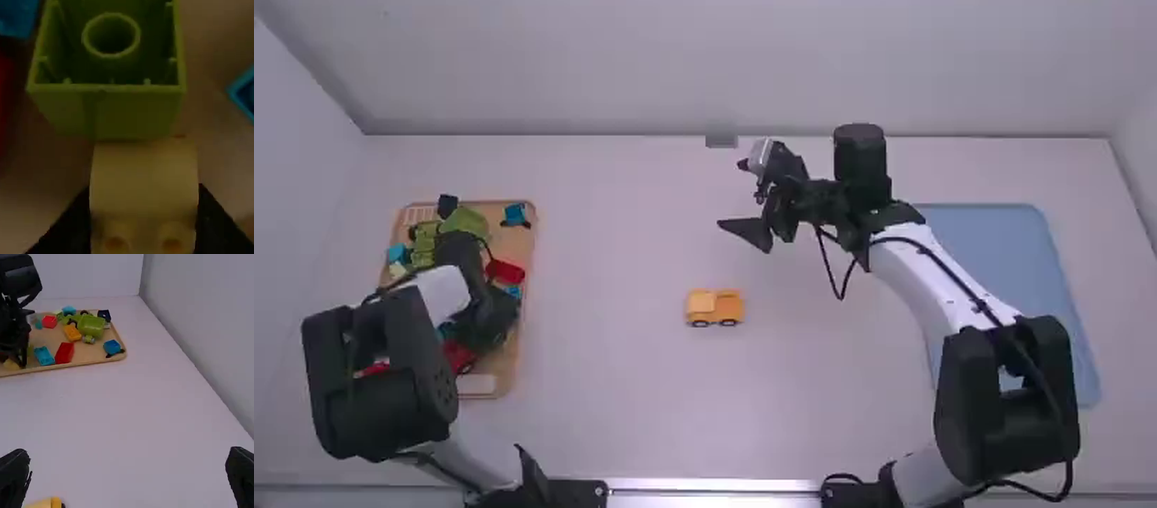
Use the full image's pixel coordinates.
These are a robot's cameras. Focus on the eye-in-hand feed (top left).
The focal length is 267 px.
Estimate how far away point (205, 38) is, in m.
0.081
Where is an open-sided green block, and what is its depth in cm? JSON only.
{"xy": [106, 102], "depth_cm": 5.4}
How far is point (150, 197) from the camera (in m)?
0.072
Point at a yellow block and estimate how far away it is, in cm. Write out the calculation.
Location: (143, 176)
Edge pixels: (89, 201), (198, 201)
Size in the image = 198 - 89 = 109 px
Actual size ≈ 3.0 cm
Distance from the camera = focal length · actual size / size in the image = 267 · 3.0 / 109 = 7.3 cm
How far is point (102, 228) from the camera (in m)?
0.073
